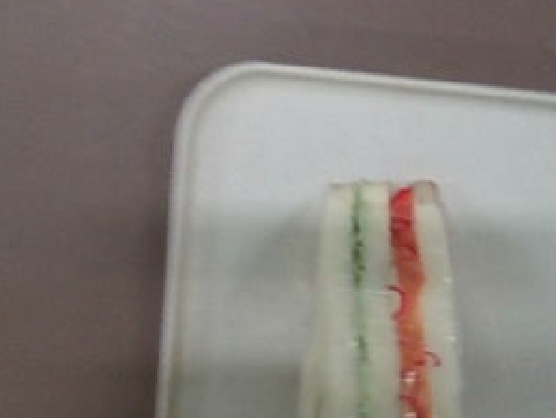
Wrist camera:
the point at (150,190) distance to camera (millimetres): 324
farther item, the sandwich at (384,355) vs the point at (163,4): point at (163,4)
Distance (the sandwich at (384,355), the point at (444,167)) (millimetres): 95
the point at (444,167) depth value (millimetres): 321
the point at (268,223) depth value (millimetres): 324
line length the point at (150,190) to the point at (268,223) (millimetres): 54
